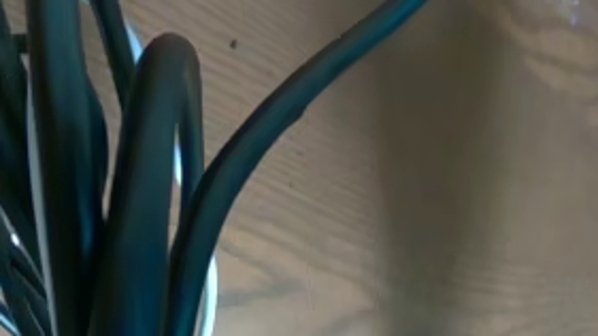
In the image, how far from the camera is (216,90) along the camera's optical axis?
0.306 metres

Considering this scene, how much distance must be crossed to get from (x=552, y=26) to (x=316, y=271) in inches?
9.09

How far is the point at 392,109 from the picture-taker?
39.5cm

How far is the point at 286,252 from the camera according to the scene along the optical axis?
36.9cm

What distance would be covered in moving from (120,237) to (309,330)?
0.347 meters

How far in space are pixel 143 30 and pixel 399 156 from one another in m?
0.190

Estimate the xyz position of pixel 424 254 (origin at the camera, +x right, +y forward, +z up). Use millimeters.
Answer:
(78, 462, -56)

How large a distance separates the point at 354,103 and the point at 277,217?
7.2 cm

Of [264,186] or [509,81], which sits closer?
[264,186]

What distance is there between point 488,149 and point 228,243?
214 millimetres

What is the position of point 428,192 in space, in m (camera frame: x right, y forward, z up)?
(0.077, 0.444, -0.016)

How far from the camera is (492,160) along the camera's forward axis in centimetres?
48.4

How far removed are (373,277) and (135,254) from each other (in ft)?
1.219

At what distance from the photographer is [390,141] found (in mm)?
403

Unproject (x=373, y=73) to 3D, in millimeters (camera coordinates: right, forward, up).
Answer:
(36, 376, 49)

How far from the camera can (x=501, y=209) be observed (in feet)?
1.684

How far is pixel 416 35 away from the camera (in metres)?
0.390

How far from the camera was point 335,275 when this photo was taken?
40.4 centimetres

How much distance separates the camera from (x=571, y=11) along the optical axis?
495mm
